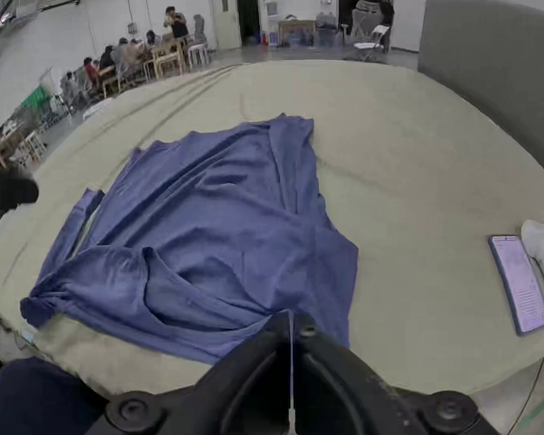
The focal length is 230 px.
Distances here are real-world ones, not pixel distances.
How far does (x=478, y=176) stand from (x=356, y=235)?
0.34 m

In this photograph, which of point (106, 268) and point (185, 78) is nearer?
point (106, 268)

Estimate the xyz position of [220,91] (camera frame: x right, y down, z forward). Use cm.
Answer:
(-20.1, -46.5, 75.4)

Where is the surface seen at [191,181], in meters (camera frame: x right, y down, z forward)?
(-0.142, -0.062, 0.380)

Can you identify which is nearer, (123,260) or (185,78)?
(123,260)

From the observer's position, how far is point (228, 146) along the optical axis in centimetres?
44.9

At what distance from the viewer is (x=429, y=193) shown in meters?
0.32

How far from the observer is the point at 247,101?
64.9 cm

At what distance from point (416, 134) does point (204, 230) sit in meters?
0.51

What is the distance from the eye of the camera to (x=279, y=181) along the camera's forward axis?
35.8 centimetres

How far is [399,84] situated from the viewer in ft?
2.41

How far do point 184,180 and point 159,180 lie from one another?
0.223 feet

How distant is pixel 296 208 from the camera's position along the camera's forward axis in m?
0.32

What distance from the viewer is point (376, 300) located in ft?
0.74

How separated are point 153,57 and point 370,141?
5.37 meters

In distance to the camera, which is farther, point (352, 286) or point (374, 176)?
point (374, 176)

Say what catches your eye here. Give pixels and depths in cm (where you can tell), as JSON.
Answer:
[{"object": "grey panel", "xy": [535, 95]}, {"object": "phone", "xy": [517, 282]}, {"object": "blue long-sleeved shirt", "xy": [201, 234], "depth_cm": 31.2}]

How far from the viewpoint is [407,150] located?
1.330 feet
